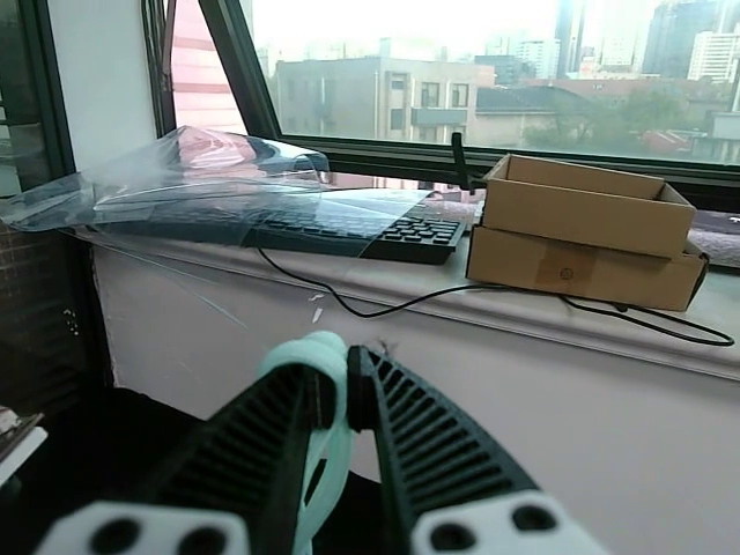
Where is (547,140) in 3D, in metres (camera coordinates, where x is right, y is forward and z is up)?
(0.293, 0.854, 0.206)

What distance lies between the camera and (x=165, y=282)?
73.4 centimetres

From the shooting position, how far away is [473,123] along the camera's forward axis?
2.920 feet

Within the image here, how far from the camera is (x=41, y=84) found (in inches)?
30.14

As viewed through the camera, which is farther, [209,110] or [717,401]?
[209,110]

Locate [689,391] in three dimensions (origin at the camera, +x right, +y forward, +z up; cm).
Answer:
(27.7, 45.1, -10.6)

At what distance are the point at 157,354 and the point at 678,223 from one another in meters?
0.702

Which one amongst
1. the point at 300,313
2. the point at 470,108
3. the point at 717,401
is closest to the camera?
the point at 717,401

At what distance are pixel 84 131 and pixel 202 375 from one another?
16.96 inches

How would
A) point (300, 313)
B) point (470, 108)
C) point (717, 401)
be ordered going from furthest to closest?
point (470, 108)
point (300, 313)
point (717, 401)

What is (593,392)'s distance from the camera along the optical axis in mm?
494

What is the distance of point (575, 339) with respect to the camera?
486mm

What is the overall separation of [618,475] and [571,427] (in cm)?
6.1

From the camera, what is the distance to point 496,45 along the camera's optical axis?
827 mm

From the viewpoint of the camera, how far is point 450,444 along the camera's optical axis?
3.83 inches

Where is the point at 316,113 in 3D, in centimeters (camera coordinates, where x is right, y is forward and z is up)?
(-9.5, 99.4, 29.1)

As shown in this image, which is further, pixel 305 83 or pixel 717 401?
pixel 305 83

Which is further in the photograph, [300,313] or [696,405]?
[300,313]

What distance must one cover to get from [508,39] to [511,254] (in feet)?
1.520

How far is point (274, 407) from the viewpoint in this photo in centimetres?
10.8

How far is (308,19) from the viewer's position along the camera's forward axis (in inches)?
36.25

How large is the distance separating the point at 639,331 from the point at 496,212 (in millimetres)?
164

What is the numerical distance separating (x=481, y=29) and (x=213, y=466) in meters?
0.865
